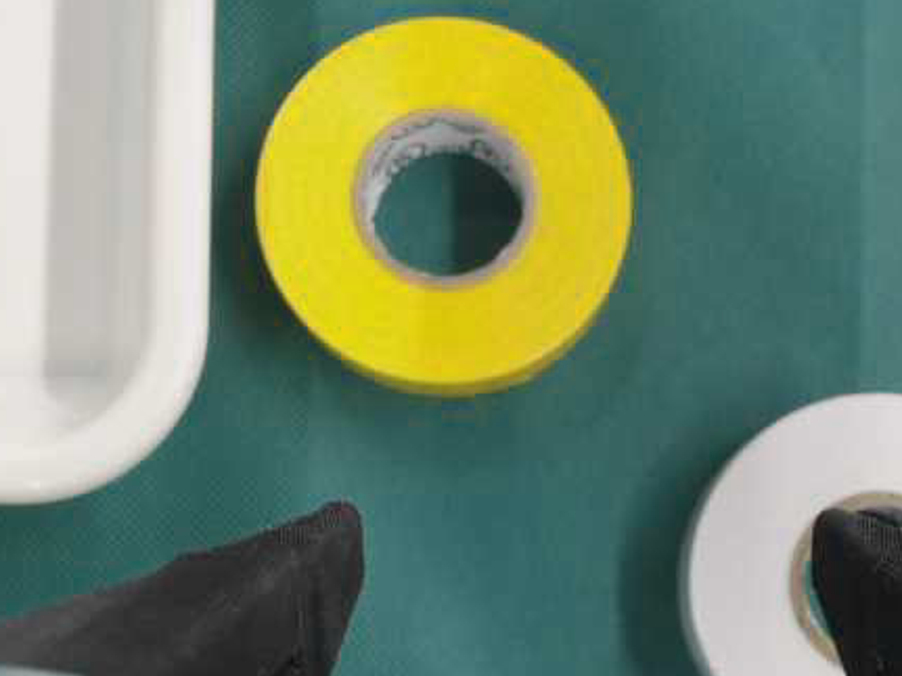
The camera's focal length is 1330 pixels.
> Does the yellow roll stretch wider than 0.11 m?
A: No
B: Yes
A
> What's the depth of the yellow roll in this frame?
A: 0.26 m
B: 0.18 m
A
